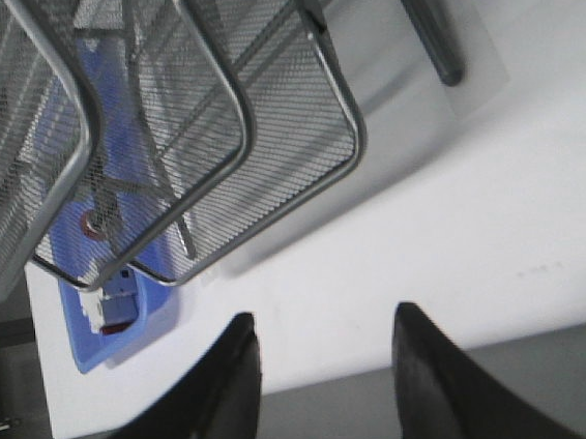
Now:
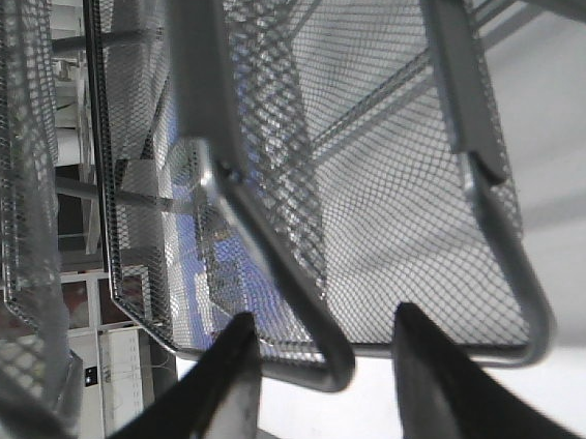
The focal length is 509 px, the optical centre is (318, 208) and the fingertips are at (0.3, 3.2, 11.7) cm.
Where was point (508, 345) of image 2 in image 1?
[344, 161]
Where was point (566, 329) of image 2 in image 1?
[381, 178]
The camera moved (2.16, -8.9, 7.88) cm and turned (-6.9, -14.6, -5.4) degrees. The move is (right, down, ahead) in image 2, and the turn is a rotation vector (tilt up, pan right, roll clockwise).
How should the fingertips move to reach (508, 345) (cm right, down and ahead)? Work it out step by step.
Same point in image 1: (344, 161)
Lens distortion: small
Corrected for the turn = (344, 161) rotated by (6.9, 14.6, 5.4) degrees = (488, 103)
Disparity in y = 103 - 345 = -242 px
Pixels from centre = 103 - 208 = -105 px
Depth = (focal length * move down - pixels from centre * move ahead) / disparity = (509 * (-8.9) - (-105) * 7.88) / (-242) = (-4530.1 - (-827.4)) / (-242) = -3702.7 / (-242) = 15.3 cm
Right of the camera = (x - centre x) * depth / focal length = (508 - 318) * 15.3 / 509 = 5.7 cm
Down from the camera = (y - centre y) * depth / focal length = (345 - 208) * 15.3 / 509 = 4.1 cm
Offset = (right, down, depth) - fingertips = (5.7, 4.1, 15.3) - (0.3, 3.2, 11.7) = (5.4, 0.9, 3.6) cm
Would closing now pinch that exact spot? no
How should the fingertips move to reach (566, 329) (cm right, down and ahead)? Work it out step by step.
Same point in image 1: (381, 178)
Lens distortion: small
Corrected for the turn = (381, 178) rotated by (6.9, 14.6, 5.4) degrees = (528, 124)
Disparity in y = 124 - 329 = -205 px
Pixels from centre = 124 - 208 = -84 px
Depth = (focal length * move down - pixels from centre * move ahead) / disparity = (509 * (-8.9) - (-84) * 7.88) / (-205) = (-4530.1 - (-661.92)) / (-205) = -3868.18 / (-205) = 18.9 cm
Right of the camera = (x - centre x) * depth / focal length = (566 - 318) * 18.9 / 509 = 9.2 cm
Down from the camera = (y - centre y) * depth / focal length = (329 - 208) * 18.9 / 509 = 4.5 cm
Offset = (right, down, depth) - fingertips = (9.2, 4.5, 18.9) - (0.3, 3.2, 11.7) = (8.9, 1.3, 7.2) cm
Would closing now pinch that exact spot? no
